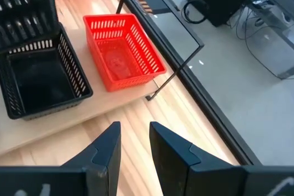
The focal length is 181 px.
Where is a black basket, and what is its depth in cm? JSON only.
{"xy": [42, 79], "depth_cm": 31.3}
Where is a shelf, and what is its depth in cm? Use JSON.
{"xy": [105, 105], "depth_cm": 32.7}
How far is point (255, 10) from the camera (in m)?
2.15
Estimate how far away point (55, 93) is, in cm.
30.9
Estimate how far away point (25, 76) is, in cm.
30.7
